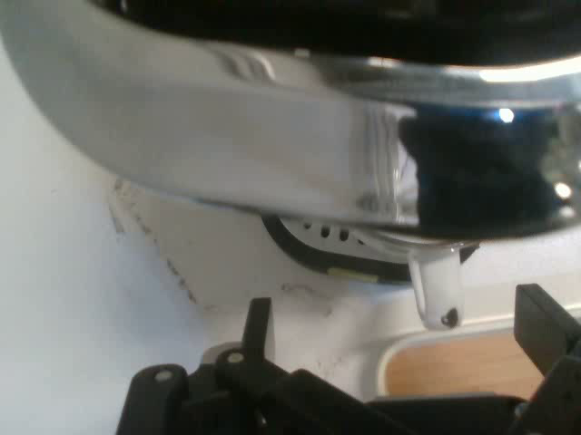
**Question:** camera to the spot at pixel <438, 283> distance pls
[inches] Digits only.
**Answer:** 7.2

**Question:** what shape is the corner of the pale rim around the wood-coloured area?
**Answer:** rounded

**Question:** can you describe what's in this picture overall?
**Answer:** a shiny chrome and black part of some appliance fills the top of the view, with a slotted, dark-rimmed base and a pale handle-like piece below it. black gripper parts poke in along the bottom. the surface around is whitish with some dark marks, and there's a wood-coloured area with a pale rim at the lower right.

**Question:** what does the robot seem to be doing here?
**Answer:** maybe working at a coffee machine

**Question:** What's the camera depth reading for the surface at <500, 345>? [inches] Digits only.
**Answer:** 10.1

